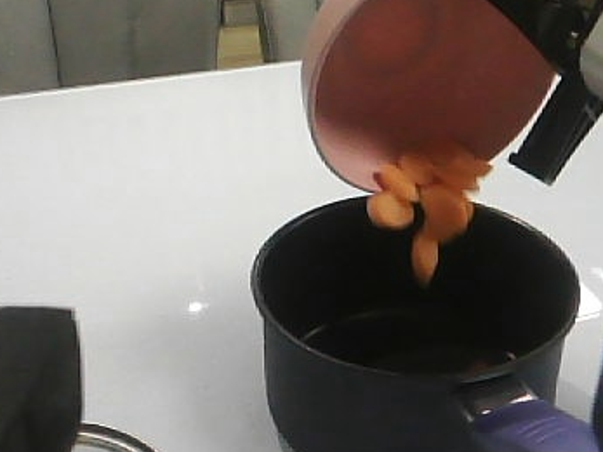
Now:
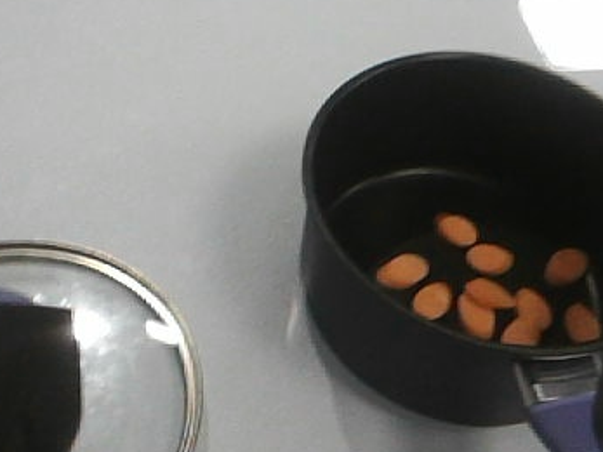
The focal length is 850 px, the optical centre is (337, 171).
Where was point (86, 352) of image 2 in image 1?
out of view
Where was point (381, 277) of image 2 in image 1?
hidden
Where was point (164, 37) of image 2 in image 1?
[127, 261]
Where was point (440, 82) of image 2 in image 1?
[359, 228]
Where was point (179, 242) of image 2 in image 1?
[158, 406]
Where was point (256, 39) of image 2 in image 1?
[207, 250]
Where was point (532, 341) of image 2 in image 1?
hidden
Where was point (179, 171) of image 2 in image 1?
[152, 353]
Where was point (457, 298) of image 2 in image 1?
hidden
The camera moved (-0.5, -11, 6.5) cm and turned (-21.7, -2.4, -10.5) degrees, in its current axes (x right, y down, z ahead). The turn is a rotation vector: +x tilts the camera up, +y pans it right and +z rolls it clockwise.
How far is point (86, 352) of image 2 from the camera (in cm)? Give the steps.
In image 1: out of view, so can't triangulate
Depth by eye ≈ 39.1 cm
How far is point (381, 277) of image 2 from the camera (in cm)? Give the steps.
In image 1: hidden, so can't triangulate
Depth by eye ≈ 43.1 cm
